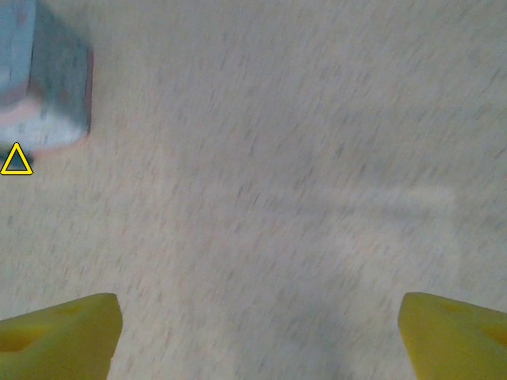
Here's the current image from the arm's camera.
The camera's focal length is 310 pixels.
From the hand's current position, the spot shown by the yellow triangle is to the left.
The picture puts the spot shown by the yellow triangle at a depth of 32 centimeters.
